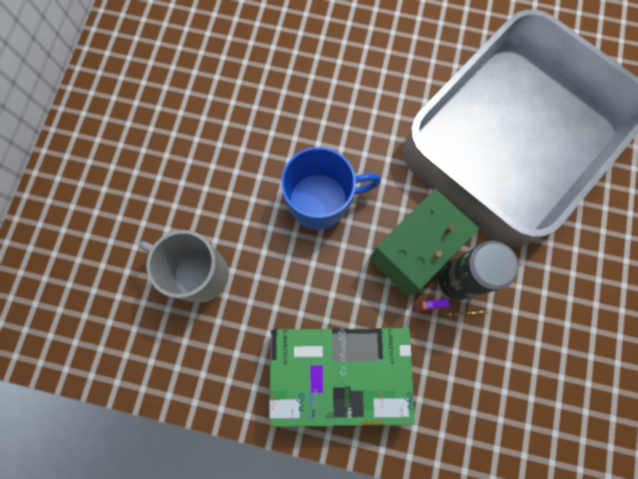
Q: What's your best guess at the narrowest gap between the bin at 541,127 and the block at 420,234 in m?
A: 0.031 m
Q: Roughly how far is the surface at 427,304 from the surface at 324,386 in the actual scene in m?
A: 0.159 m
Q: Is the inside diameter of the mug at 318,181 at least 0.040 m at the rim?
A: yes
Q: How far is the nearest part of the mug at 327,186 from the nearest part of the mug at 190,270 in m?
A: 0.105 m
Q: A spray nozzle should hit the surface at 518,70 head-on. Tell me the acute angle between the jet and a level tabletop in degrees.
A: 90°
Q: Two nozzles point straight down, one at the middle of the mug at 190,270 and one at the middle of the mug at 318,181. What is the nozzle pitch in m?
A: 0.191 m
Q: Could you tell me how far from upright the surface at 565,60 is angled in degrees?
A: 0°
